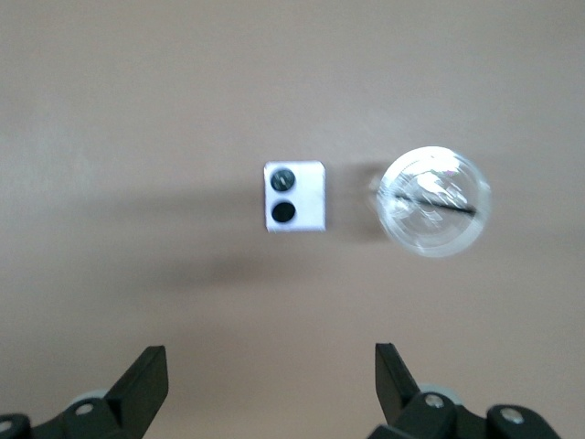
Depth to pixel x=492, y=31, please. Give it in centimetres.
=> Measured from the camera, pixel x=492, y=31 is 42.3 centimetres away.
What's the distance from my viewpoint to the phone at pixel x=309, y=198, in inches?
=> The distance from the camera to the phone at pixel x=309, y=198 is 17.9 inches.
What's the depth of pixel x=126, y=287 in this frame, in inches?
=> Pixel x=126, y=287 has a depth from the camera of 18.9 inches.
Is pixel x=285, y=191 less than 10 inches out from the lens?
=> nope
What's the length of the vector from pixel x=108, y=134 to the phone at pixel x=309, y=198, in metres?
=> The 3D distance between pixel x=108, y=134 and the phone at pixel x=309, y=198 comes to 0.270 metres.
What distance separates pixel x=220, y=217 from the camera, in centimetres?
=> Pixel x=220, y=217 appears at a camera distance of 46.4 centimetres.
